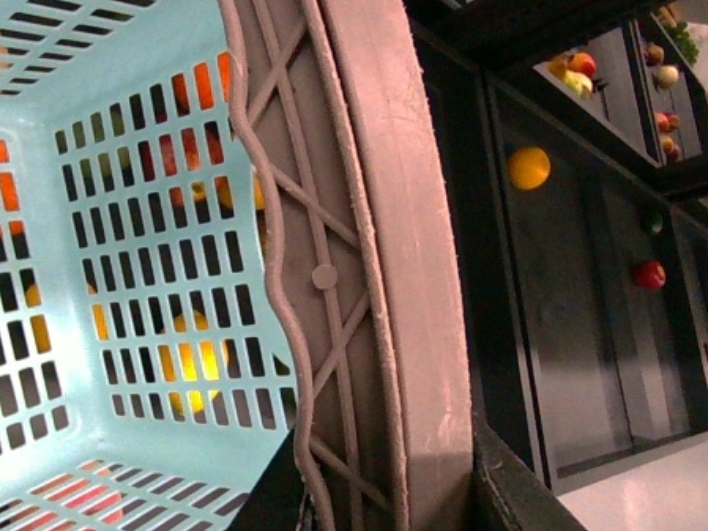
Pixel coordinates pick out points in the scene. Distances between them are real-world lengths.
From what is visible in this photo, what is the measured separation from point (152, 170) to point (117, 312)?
0.085 m

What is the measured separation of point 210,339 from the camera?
312 millimetres

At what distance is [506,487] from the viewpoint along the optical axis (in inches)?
3.10

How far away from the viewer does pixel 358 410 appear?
7.9cm

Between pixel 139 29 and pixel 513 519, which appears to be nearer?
pixel 513 519

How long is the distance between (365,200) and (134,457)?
0.307 m

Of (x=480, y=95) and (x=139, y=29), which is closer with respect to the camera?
(x=139, y=29)

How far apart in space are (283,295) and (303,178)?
0.050ft

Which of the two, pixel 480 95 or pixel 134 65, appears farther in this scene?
pixel 480 95

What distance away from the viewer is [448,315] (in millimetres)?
82

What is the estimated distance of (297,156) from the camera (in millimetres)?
81

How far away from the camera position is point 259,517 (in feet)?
0.232

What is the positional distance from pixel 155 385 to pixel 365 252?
0.287m

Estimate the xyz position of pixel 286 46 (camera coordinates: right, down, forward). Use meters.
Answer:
(-0.009, -0.028, 0.081)

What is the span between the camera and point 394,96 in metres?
0.083

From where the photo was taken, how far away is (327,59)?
7.9 cm

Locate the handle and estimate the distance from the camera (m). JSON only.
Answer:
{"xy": [363, 308], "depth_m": 0.079}

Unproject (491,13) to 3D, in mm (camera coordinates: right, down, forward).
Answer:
(225, -415, 1064)
